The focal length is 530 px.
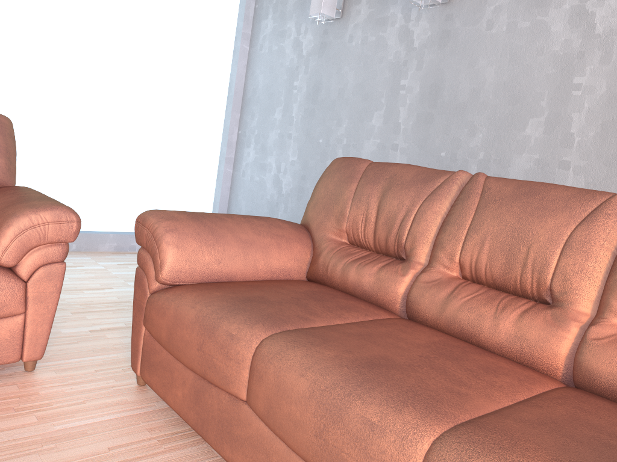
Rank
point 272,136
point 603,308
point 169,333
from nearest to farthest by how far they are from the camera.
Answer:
1. point 603,308
2. point 169,333
3. point 272,136

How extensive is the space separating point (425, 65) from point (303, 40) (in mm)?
1195

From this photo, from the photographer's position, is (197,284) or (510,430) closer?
(510,430)

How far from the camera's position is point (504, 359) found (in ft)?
4.88

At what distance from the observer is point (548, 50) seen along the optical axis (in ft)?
8.55

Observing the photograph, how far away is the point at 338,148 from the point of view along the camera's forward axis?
3.68 meters

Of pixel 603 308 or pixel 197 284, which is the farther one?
pixel 197 284

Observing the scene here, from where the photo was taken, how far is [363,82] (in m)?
3.52

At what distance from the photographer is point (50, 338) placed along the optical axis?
7.51 ft

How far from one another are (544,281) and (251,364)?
0.86 m

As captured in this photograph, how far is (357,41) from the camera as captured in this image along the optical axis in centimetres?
358

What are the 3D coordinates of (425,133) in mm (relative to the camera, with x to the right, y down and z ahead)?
(685, -572, 3142)

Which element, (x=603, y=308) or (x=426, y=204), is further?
(x=426, y=204)

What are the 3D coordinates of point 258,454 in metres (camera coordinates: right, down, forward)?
(-0.13, 0.58, 1.38)

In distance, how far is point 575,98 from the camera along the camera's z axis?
250 centimetres

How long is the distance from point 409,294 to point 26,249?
1.32 metres

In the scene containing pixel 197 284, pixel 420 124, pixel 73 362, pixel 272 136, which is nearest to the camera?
pixel 197 284

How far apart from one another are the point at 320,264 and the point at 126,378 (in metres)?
0.85

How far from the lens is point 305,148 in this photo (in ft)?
12.9

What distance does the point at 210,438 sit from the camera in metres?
1.55

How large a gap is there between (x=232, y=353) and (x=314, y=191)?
105 cm

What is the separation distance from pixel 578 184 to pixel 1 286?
2.42 meters

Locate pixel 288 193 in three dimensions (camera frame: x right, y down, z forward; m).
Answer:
(-0.15, -0.29, 4.07)
